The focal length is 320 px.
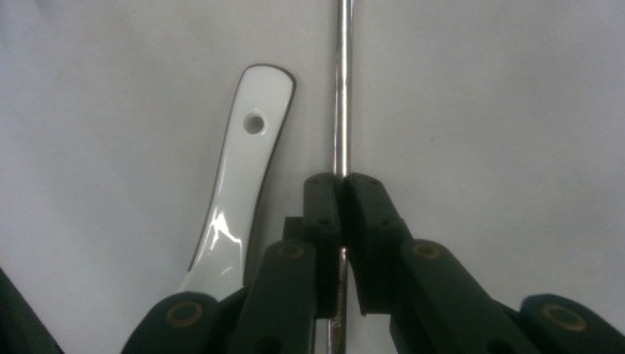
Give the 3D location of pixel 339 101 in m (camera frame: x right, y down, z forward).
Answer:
(0.009, -0.025, 0.105)

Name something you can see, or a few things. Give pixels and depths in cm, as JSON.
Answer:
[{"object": "metal chopstick", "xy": [341, 89], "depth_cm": 10.4}]

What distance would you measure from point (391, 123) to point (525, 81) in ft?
0.15

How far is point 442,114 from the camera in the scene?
10.6 cm

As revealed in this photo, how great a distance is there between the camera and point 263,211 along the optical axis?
11.1 cm

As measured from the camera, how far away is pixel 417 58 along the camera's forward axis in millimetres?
104

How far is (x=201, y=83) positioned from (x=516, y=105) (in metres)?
0.10

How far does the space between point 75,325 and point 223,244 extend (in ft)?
0.23

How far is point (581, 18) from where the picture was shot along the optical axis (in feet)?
0.33

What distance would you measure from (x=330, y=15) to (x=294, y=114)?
3.3cm

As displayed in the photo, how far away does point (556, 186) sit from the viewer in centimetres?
10.9

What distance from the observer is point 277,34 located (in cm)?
10.3

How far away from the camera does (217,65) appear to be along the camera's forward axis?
10.4cm

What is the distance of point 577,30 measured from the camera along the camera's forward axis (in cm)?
10.2

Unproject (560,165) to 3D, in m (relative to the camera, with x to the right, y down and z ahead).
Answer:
(0.084, -0.004, 0.108)
